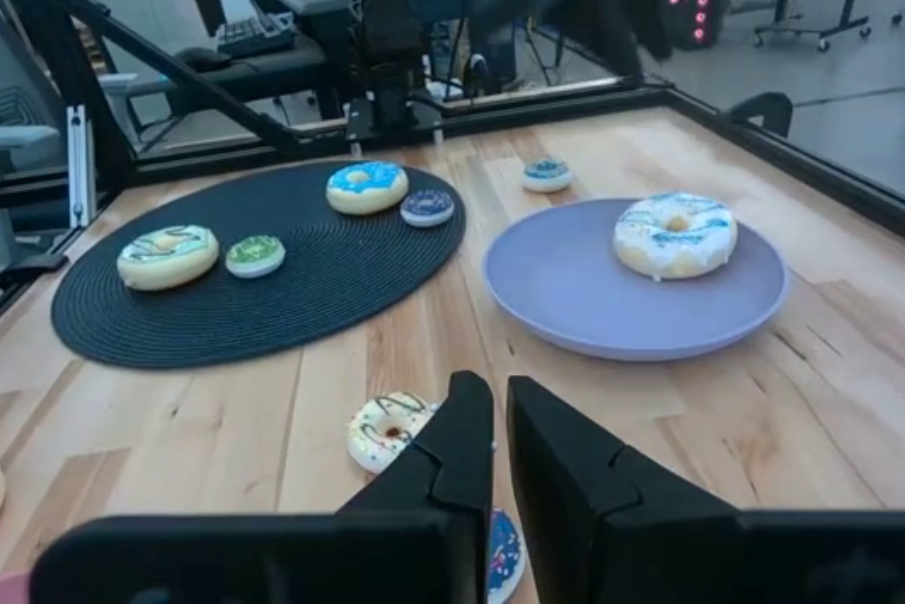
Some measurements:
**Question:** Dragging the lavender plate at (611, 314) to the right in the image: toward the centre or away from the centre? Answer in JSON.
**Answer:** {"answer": "away from the centre"}

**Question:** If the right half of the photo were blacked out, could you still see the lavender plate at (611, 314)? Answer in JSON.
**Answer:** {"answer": "no"}

